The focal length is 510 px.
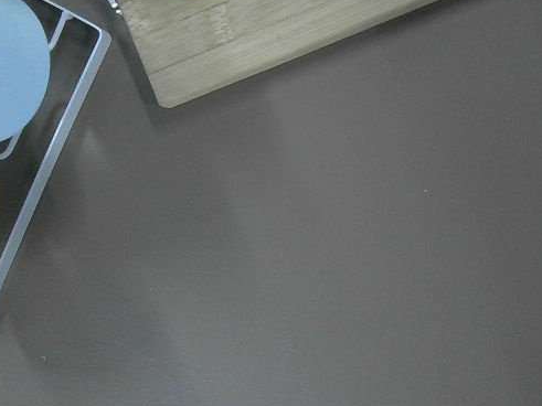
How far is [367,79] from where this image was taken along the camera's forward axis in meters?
0.314

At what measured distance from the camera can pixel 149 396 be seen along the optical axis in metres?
0.350

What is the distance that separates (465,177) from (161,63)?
0.647 feet

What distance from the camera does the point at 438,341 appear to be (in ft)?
1.070

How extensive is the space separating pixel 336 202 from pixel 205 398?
15.8 cm

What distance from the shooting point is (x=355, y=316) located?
1.083ft

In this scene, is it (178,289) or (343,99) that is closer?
(343,99)

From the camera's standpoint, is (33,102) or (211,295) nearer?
(33,102)

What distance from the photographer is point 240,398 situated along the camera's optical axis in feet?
1.127

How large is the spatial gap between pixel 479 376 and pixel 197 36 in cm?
27.6

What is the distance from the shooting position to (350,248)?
0.326 meters

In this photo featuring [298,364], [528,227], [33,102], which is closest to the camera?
[33,102]

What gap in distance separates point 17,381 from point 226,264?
0.168m

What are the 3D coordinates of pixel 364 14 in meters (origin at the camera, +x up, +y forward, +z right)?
(0.108, 0.293, 0.054)

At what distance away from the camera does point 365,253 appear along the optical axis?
32.5 cm

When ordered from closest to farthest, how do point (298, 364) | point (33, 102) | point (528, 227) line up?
point (33, 102) → point (528, 227) → point (298, 364)

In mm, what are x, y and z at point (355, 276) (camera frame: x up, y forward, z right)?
(-47, 327, 54)

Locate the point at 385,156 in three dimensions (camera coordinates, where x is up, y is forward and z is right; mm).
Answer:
(29, 317, 72)

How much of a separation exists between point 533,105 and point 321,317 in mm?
186

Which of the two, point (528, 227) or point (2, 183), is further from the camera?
point (2, 183)

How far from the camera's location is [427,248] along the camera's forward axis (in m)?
0.321

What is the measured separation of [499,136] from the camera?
309mm

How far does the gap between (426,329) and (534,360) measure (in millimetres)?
71
